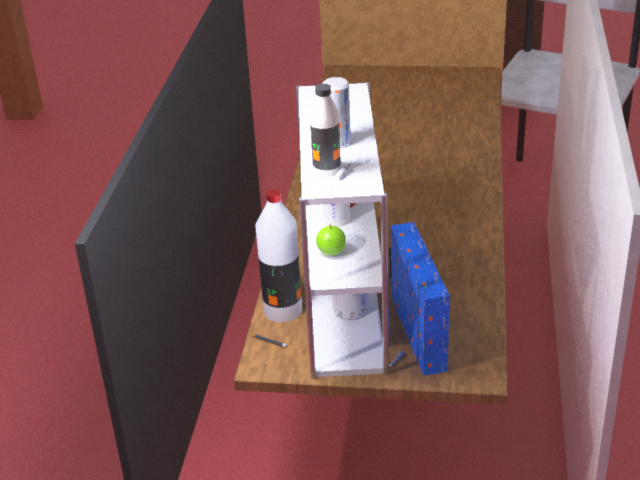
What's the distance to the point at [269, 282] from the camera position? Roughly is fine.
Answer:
2.3 m.
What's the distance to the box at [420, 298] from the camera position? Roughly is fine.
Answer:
2.1 m.
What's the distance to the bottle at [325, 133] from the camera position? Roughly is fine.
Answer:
2.0 m.
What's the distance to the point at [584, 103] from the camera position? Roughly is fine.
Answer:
2.7 m.
